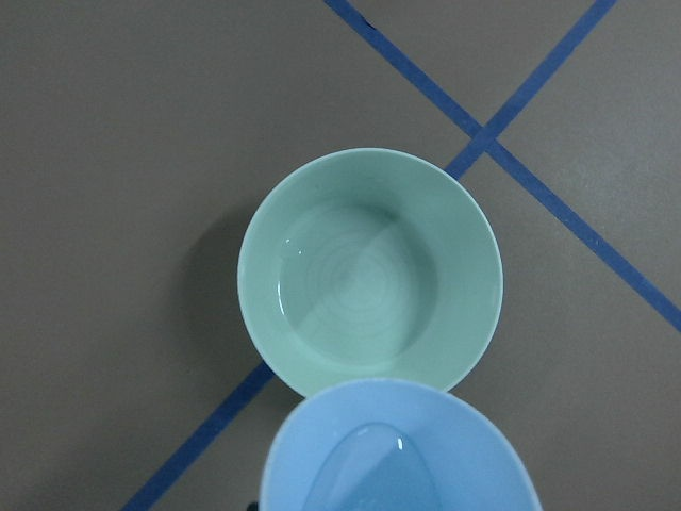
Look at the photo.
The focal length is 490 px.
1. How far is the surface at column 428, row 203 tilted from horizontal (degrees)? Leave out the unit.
68
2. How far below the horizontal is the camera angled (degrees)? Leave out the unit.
81
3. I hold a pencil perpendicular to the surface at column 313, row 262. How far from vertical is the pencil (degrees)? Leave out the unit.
4
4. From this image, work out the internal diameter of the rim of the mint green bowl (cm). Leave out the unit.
11
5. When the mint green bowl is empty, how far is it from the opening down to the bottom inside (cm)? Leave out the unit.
4
